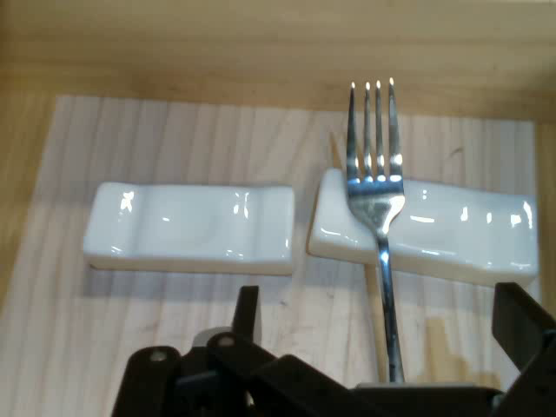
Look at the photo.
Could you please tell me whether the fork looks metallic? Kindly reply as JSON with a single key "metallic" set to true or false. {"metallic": true}
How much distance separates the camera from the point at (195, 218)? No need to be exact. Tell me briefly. Estimated at 262 millimetres.
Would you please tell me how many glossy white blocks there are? There are two glossy white blocks.
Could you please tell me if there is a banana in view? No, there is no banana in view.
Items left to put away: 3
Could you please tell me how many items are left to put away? There are 3 items left to put away.
